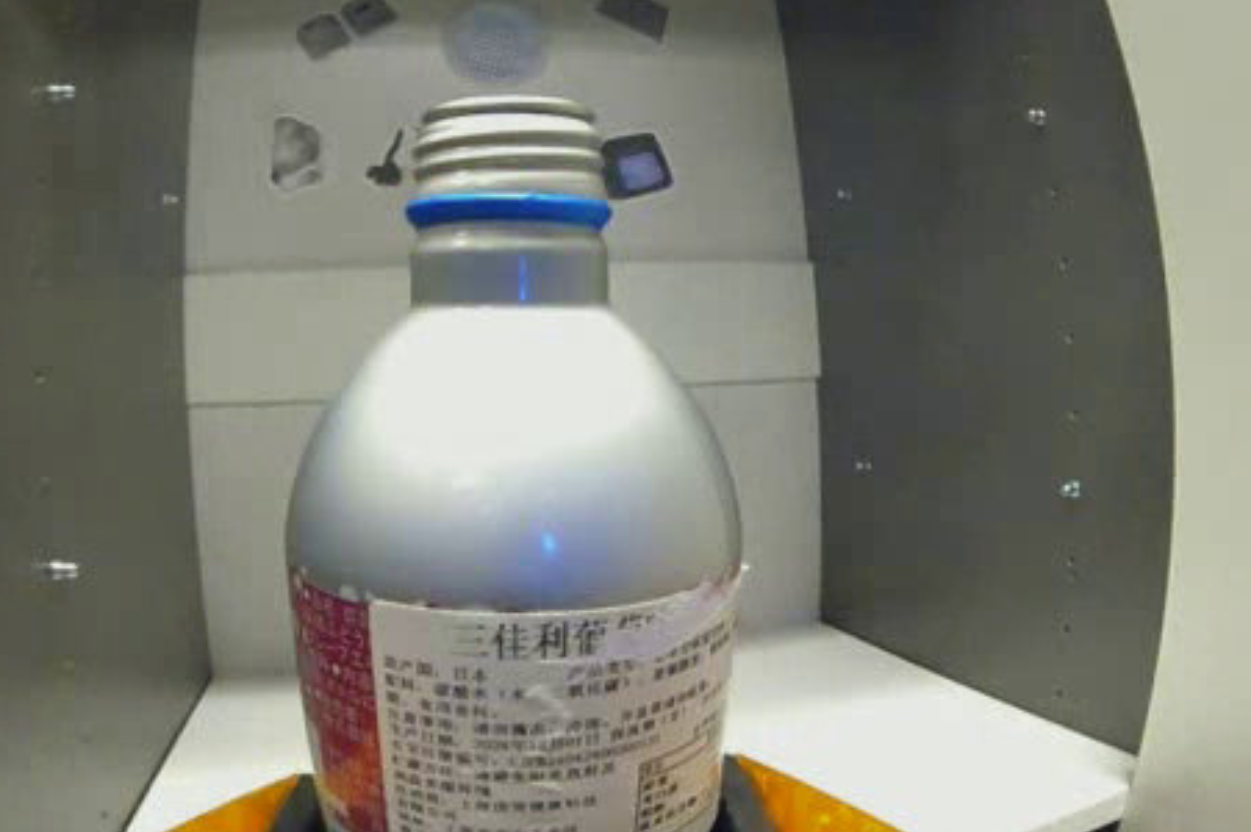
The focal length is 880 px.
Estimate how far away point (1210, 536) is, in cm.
21.2
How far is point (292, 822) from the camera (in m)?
0.119
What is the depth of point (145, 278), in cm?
38.0
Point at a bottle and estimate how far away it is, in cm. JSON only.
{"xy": [514, 617], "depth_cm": 9.4}
